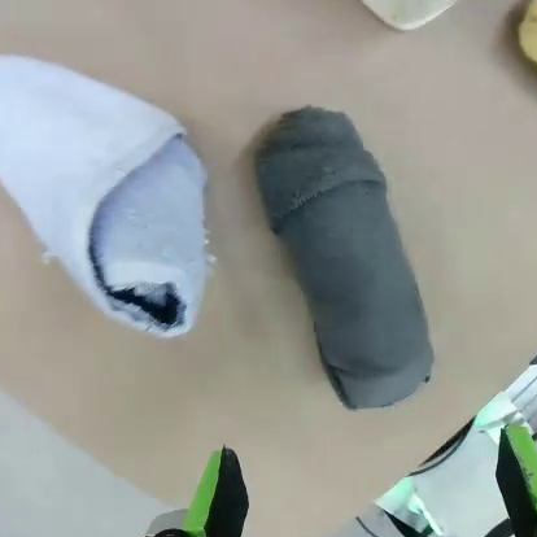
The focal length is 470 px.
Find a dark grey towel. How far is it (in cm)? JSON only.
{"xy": [319, 180], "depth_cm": 25.8}
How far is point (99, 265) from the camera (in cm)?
14.7
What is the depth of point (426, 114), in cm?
32.7
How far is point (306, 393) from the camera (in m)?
0.390
